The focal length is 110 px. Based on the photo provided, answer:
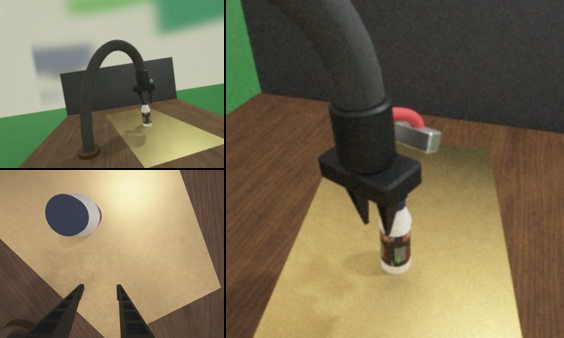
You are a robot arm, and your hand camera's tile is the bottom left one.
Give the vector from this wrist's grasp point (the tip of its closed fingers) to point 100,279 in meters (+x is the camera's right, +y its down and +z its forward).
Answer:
(-0.016, 0.028, 0.147)

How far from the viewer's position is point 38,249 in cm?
21.7

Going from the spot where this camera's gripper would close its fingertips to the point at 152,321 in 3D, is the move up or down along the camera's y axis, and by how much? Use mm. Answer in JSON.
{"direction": "down", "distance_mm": 158}

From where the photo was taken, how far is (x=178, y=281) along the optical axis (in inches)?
10.24

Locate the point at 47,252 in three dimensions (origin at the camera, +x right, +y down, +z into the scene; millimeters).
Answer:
(-132, -2, 221)

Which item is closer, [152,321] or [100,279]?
[100,279]

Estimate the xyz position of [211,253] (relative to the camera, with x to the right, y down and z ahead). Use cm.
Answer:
(22.1, -0.1, 24.0)

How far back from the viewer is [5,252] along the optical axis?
0.711 feet

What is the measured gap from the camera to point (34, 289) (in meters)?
0.248

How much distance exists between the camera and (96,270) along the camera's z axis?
0.786 ft

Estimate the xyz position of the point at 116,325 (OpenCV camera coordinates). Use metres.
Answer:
(0.012, 0.200, 0.300)

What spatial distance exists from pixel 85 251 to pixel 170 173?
205 millimetres

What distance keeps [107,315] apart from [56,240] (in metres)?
0.224

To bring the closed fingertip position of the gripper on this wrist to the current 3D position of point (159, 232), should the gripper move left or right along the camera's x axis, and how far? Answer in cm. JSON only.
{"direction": "right", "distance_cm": 10.6}

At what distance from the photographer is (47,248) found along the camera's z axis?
21.8 cm

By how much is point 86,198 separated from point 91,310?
0.263m

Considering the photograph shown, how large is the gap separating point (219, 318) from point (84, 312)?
0.383 metres

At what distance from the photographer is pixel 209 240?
23.0cm

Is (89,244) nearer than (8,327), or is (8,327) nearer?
(89,244)

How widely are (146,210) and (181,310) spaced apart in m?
0.280

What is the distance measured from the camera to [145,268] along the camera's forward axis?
24.5 cm

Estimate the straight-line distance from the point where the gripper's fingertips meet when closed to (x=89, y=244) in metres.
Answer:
0.133

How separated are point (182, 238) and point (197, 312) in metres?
0.226

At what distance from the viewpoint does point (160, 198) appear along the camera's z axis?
19.7 centimetres

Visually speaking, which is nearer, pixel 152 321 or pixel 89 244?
pixel 89 244
